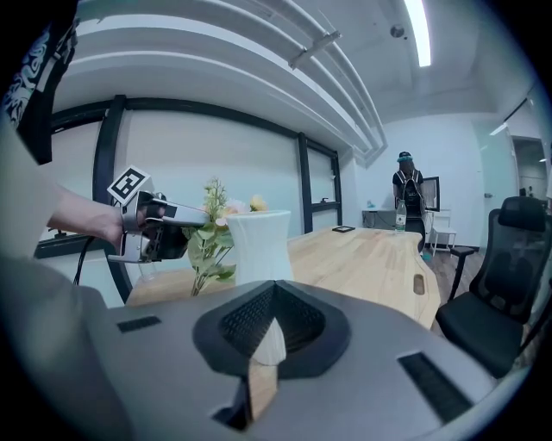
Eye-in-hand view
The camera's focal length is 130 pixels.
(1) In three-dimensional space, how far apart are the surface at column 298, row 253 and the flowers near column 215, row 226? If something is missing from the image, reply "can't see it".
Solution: 482 mm
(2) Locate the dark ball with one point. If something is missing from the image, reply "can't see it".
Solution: can't see it
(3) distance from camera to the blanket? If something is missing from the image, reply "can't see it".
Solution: can't see it
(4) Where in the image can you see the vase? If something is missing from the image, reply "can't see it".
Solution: column 260, row 246
